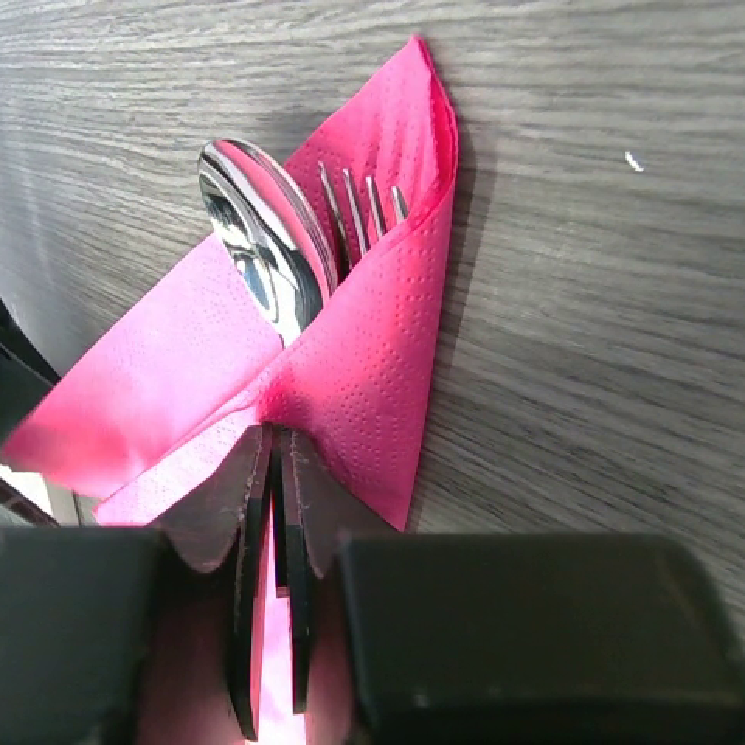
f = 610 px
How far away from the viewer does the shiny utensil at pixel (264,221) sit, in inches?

4.3

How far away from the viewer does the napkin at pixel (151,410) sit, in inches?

7.3

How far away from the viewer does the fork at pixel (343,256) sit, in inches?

4.7

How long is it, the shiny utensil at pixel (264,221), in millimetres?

37

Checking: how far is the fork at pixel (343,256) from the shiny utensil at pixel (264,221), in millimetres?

19

